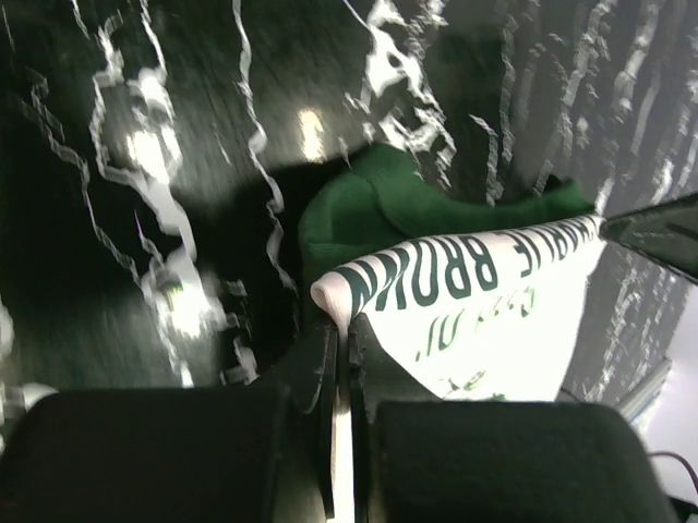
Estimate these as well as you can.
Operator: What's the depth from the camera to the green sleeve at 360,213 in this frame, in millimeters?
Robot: Seen from the camera, the green sleeve at 360,213 lies at a depth of 173 mm.
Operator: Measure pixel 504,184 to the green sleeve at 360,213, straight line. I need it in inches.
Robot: In the real scene, pixel 504,184 and the green sleeve at 360,213 are separated by 4.5 in, point to point.
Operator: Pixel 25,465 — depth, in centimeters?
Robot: The distance between the lens and pixel 25,465 is 3.1 cm.
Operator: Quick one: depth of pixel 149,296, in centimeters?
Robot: Pixel 149,296 sits 14.6 cm from the camera.
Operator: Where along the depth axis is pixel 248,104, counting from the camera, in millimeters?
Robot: Pixel 248,104 has a depth from the camera of 142 mm.
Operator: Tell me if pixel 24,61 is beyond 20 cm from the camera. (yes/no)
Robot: no
